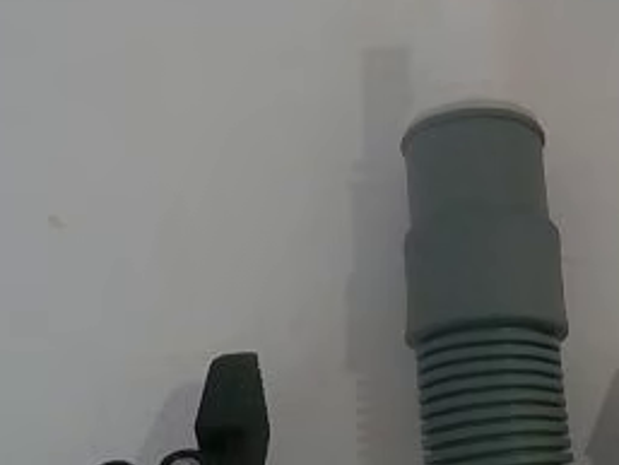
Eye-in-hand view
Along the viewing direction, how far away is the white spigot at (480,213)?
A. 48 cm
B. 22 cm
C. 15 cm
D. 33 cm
C. 15 cm
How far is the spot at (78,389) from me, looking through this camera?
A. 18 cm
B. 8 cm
A. 18 cm
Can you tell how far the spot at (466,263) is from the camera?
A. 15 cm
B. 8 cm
A. 15 cm
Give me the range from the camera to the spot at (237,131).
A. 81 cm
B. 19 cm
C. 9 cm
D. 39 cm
B. 19 cm
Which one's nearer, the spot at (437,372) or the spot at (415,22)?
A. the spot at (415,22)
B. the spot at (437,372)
B. the spot at (437,372)
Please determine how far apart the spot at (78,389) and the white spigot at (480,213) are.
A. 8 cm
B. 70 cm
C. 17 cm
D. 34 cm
A. 8 cm
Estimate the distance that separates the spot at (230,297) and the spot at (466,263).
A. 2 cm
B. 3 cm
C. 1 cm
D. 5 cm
D. 5 cm
